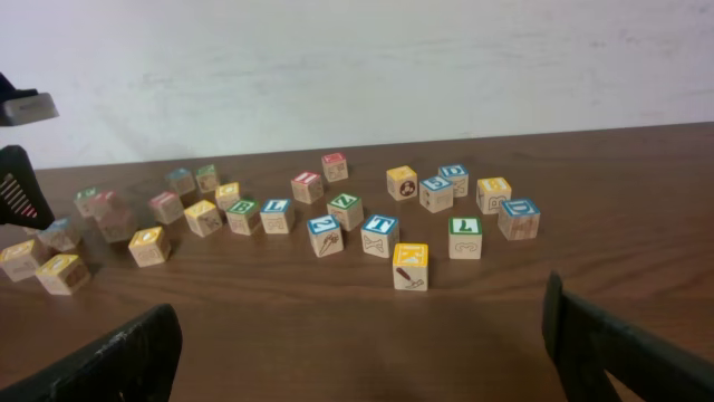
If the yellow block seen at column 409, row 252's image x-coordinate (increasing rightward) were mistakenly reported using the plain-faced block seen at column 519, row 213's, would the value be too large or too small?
too large
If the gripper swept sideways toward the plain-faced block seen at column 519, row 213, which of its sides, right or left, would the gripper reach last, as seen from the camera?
right
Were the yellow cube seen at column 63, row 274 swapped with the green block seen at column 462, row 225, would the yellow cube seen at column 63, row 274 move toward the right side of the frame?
yes
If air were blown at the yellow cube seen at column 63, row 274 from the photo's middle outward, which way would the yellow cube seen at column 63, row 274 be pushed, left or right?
left
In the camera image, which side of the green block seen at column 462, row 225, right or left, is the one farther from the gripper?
right
